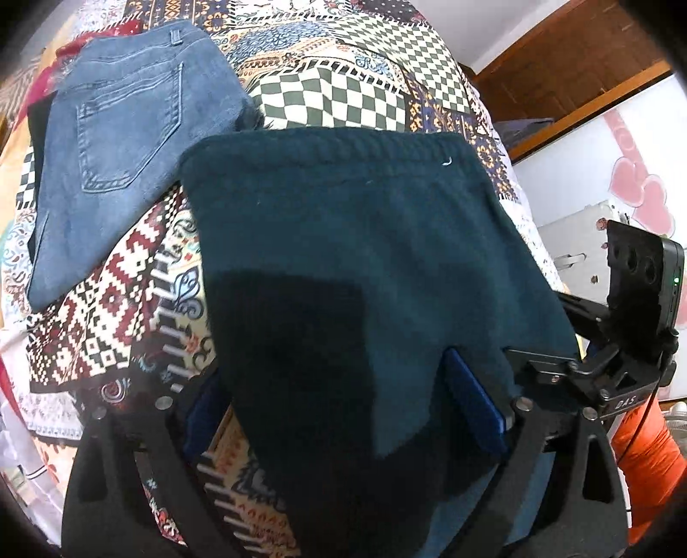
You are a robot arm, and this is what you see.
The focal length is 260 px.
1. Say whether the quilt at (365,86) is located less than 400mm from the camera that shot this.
yes
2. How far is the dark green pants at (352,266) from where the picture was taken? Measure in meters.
The camera is 0.105m from the dark green pants at (352,266).
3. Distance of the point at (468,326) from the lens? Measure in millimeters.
Around 118mm.
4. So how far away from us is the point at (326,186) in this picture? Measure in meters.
About 0.108m.
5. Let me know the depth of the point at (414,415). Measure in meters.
Estimated at 0.097m.
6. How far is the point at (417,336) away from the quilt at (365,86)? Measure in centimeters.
approx 20.4cm
